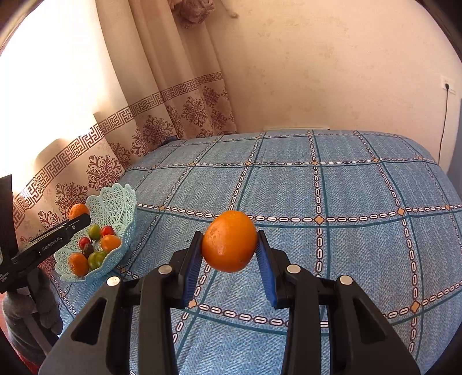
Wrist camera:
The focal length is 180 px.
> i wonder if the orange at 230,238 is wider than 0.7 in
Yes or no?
Yes.
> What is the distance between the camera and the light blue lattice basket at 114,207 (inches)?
12.3
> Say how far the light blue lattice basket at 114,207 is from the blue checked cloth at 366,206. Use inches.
17.4
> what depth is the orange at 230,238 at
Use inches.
4.0
